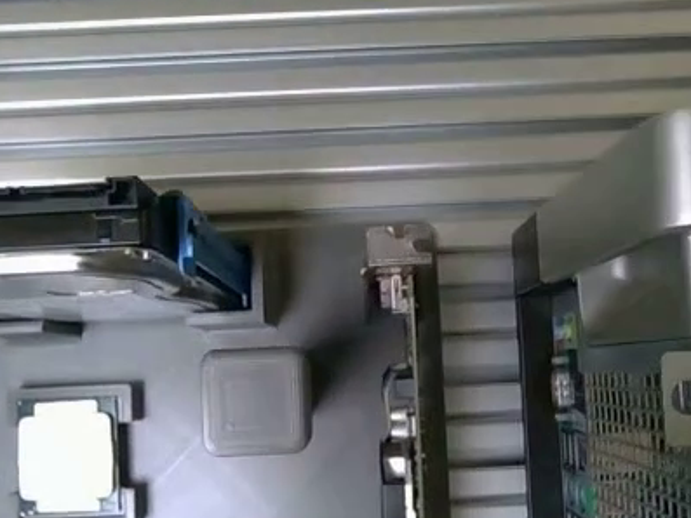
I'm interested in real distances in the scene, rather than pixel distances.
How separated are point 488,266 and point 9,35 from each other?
266mm

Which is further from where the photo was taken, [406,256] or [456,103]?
[456,103]

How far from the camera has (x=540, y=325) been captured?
30.2 cm

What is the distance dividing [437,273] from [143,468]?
16.4cm

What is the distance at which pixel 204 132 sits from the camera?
0.34m

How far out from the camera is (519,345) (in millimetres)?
308

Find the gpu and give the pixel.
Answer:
(404,480)

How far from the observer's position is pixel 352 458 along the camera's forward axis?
31.1 centimetres

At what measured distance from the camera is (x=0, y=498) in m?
0.30

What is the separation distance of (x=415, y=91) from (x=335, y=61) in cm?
4.2

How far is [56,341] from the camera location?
1.038ft

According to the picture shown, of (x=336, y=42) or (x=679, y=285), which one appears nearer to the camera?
(x=679, y=285)

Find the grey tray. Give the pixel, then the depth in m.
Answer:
(167,498), 0.309 m

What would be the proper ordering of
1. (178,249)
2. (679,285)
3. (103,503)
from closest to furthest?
(679,285) → (178,249) → (103,503)

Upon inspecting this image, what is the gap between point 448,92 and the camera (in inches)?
13.54

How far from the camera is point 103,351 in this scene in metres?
0.32

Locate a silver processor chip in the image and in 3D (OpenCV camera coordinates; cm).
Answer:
(68,458), at (-12.2, 8.8, 29.7)

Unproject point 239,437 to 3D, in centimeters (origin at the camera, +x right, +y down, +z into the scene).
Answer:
(-2.8, 4.7, 17.6)

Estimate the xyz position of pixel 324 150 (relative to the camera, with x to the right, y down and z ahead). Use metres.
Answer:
(-0.010, -0.052, 0.341)

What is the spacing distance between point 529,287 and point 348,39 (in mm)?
154
